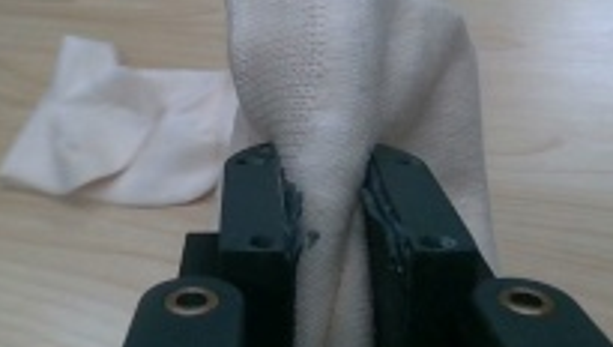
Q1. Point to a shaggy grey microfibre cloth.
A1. This image doesn't seem to have a shaggy grey microfibre cloth in it.

